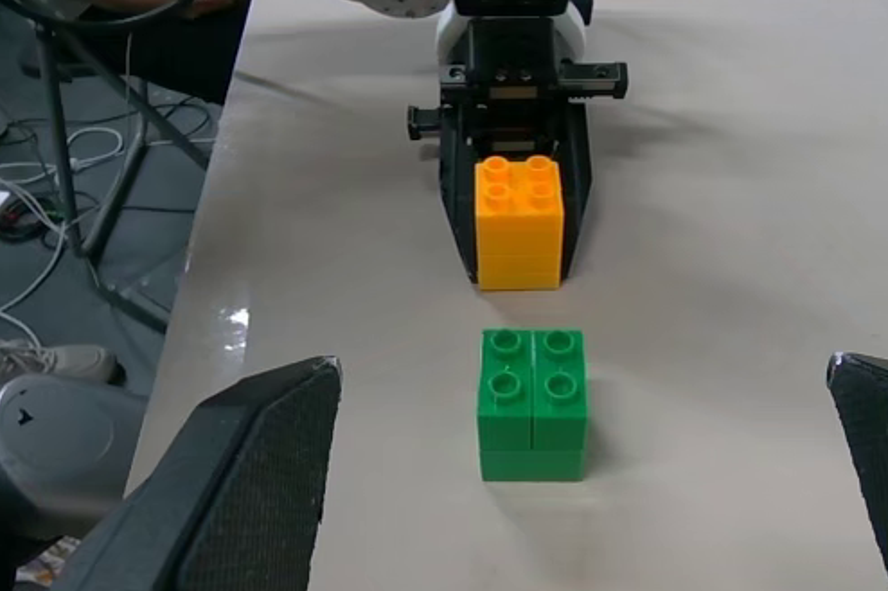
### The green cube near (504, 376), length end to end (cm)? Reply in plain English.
The actual length of the green cube near (504, 376) is close to 3.7 cm.

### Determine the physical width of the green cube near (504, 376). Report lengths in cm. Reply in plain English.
The real width of the green cube near (504, 376) is roughly 1.5 cm.

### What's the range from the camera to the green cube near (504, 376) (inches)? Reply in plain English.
The estimated depth of the green cube near (504, 376) from the camera is 8.2 in.

